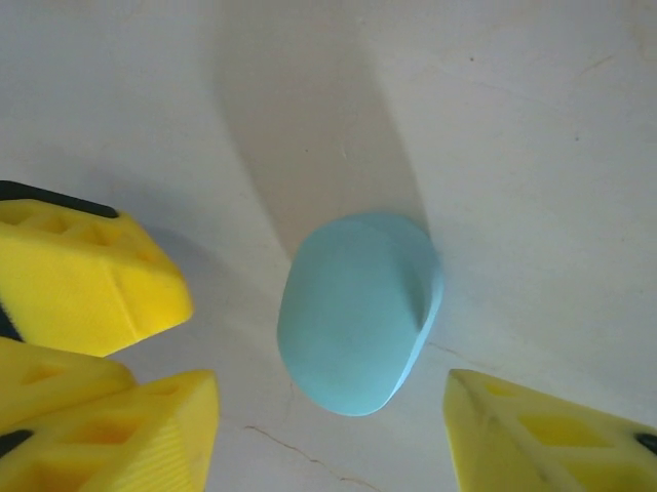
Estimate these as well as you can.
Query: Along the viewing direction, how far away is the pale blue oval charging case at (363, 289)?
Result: Its depth is about 102 mm.
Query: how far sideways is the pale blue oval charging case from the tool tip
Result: Best guess: 8 mm right.
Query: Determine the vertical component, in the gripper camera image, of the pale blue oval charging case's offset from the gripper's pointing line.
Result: Offset is 17 mm up.
